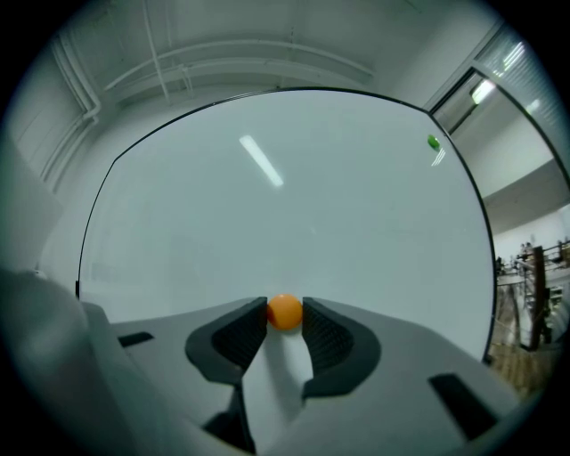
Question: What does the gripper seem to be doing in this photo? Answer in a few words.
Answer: handling something at a whiteboard

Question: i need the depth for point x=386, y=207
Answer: ~116 millimeters

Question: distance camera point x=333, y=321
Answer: ~61 millimeters

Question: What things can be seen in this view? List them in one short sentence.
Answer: A large white board, a gripper with dark fingers, a round orange object, a small green object and pipes along the ceiling are in view.

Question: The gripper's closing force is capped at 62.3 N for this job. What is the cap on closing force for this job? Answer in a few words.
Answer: 62.3 N

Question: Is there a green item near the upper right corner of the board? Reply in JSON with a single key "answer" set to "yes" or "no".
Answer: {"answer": "yes"}

